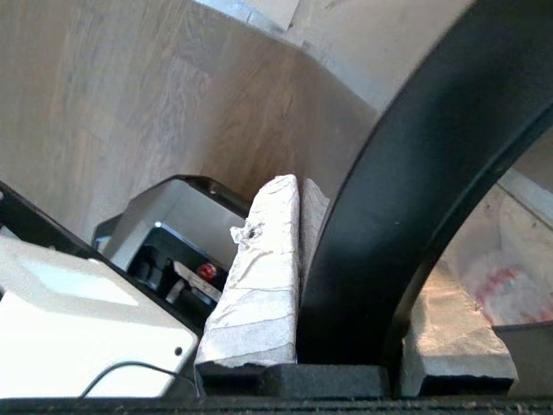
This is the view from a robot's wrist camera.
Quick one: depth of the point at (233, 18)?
90 cm
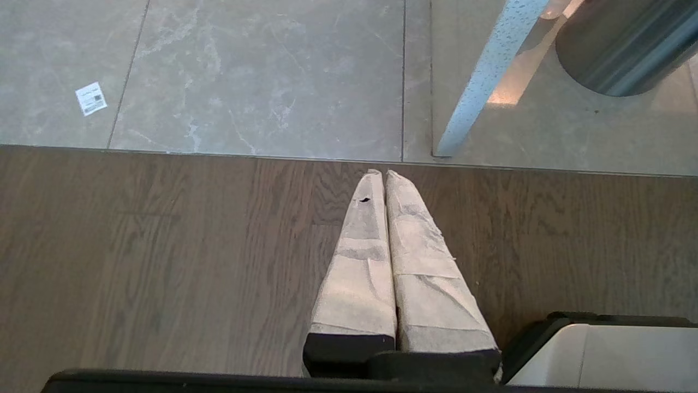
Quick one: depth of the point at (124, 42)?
85 cm
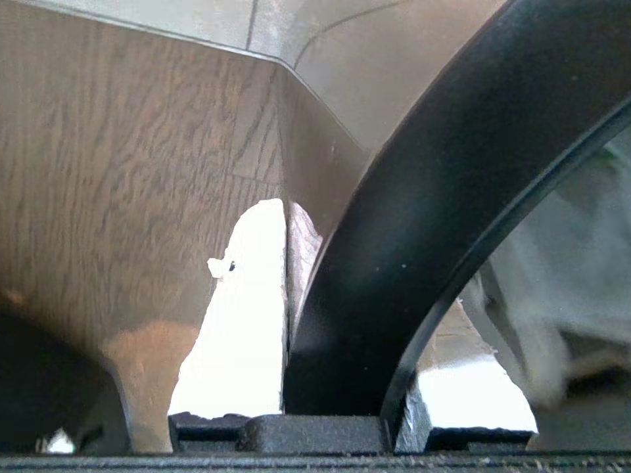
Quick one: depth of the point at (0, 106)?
45 cm
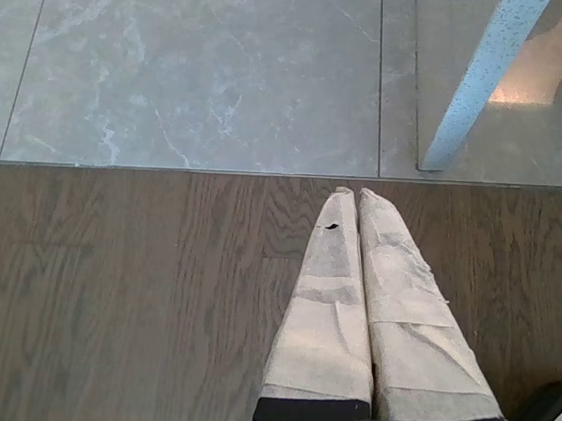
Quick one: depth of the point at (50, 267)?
73 cm
